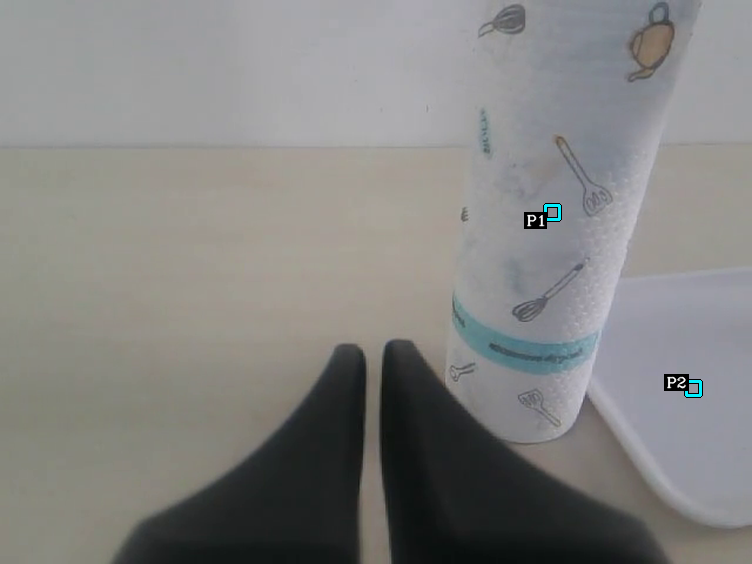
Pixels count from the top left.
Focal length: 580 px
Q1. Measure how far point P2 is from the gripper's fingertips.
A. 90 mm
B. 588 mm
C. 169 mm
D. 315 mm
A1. D

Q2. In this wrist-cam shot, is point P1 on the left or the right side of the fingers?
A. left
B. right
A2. B

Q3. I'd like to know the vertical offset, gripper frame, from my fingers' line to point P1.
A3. up by 3 mm

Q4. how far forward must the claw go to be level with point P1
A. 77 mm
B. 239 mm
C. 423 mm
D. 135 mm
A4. D

